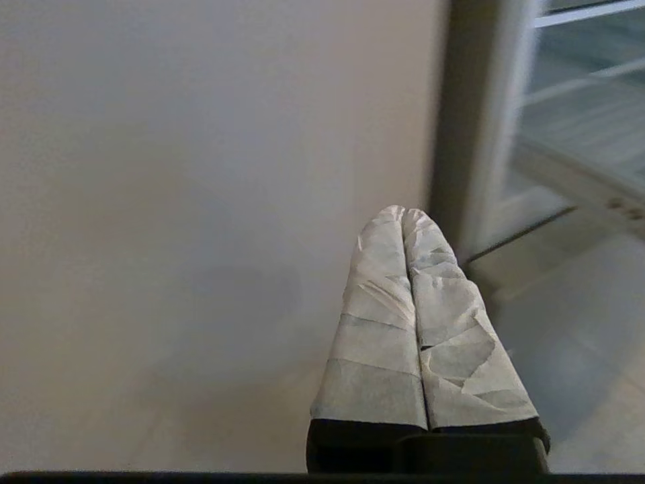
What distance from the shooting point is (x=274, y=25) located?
0.241m

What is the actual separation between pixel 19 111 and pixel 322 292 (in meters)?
0.237

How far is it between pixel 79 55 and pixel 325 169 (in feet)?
0.505

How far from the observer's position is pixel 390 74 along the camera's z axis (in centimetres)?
30.1

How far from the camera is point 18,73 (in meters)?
0.193

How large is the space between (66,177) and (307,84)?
0.136 meters

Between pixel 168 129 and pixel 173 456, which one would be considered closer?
pixel 168 129

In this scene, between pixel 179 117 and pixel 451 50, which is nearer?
pixel 179 117

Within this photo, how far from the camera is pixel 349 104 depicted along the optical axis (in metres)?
0.294

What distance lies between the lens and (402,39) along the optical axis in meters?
0.291

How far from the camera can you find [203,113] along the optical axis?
24.2cm

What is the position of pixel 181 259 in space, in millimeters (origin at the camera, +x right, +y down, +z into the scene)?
(-86, 11, 277)

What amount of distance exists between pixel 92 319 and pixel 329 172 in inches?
6.68

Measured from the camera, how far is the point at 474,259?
46.2cm

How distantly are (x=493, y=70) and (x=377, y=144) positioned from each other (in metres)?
0.119

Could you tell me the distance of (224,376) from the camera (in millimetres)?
353

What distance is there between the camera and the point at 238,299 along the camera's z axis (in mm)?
322

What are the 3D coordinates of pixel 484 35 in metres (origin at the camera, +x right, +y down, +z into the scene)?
(0.126, -0.161, 0.342)

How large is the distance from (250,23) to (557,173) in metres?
0.331

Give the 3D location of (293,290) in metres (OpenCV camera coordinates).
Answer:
(-0.024, 0.037, 0.350)

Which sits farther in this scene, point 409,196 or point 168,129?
point 409,196
